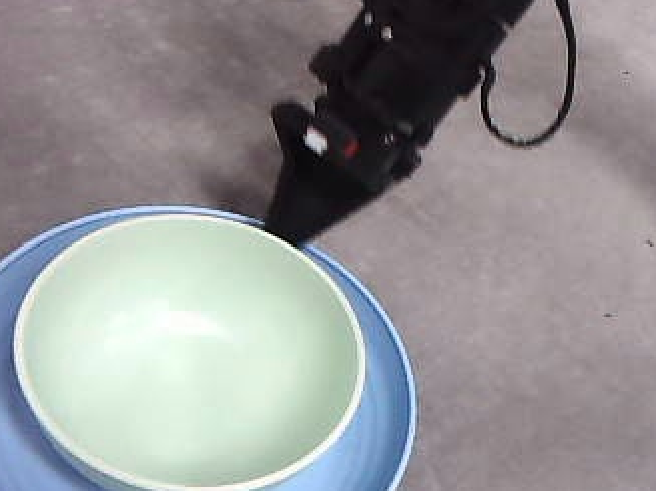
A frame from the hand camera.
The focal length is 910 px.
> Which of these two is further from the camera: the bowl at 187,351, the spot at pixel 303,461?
The bowl at 187,351.
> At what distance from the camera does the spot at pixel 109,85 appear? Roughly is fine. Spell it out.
Fifty-five centimetres.
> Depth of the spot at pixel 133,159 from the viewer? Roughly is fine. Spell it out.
Fifty-two centimetres.
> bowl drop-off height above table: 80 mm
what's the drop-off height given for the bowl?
80 mm
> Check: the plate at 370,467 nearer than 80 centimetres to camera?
Yes.
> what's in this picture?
a black robotic gripper touching the edge of a light green bowl that's resting on a blue plate over a grey surface.
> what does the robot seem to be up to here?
it seems to be placing or picking up a bowl on a plate.
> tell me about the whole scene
a pale green bowl sits on a blue plate at the lower left, and the bowl looks empty. a black robot arm reaches in from the top with its tip at the bowl's rim, and a black cable loops beside it. the surface underneath is a plain greyish colour.
